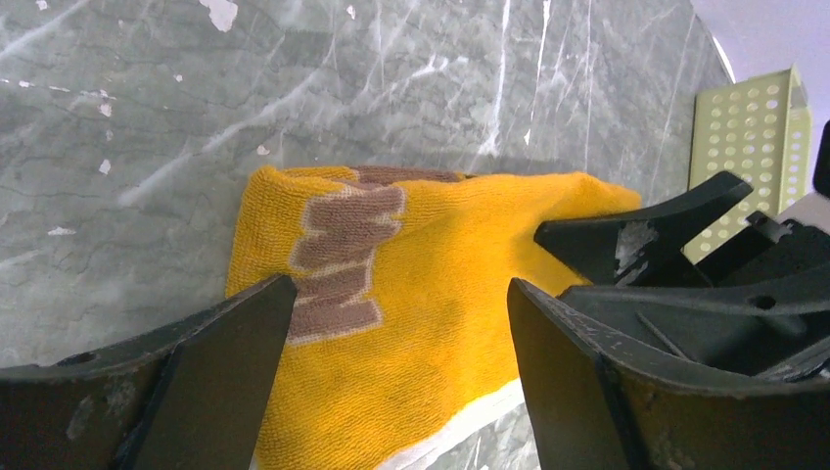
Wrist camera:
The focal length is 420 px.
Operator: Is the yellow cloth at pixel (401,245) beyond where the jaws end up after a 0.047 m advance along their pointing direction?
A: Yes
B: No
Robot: B
